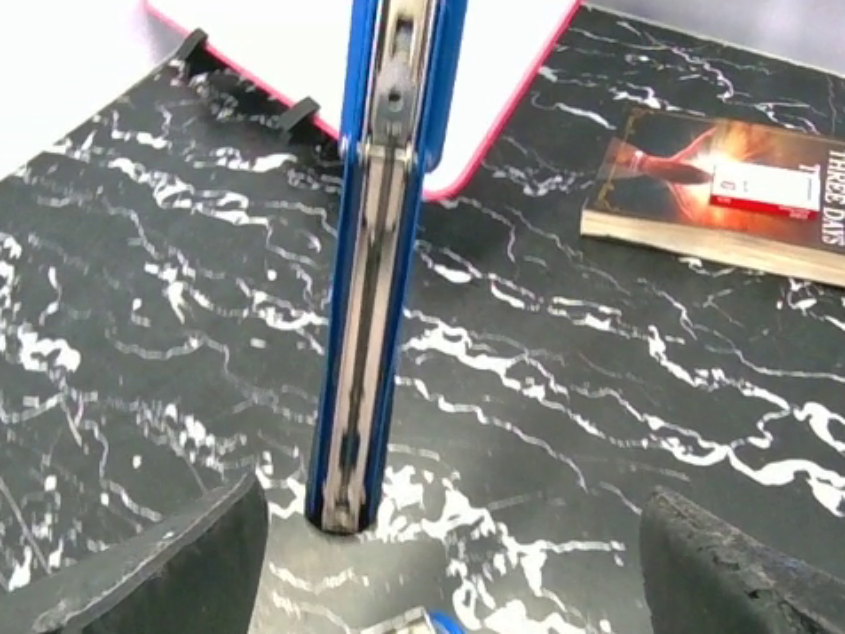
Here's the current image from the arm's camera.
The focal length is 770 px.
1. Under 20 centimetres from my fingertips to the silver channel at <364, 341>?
yes
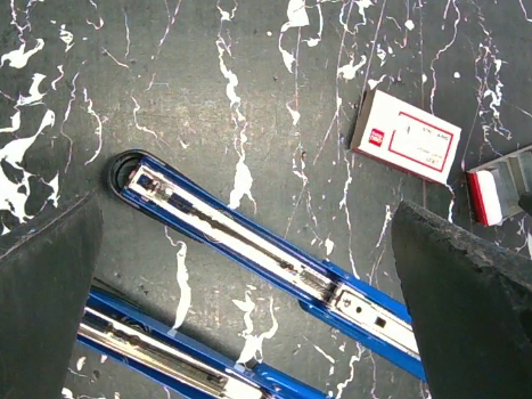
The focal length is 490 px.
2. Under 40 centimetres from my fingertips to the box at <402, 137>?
yes
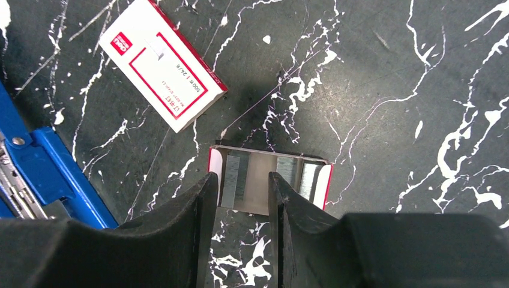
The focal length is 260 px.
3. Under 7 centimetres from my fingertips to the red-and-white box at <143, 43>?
no
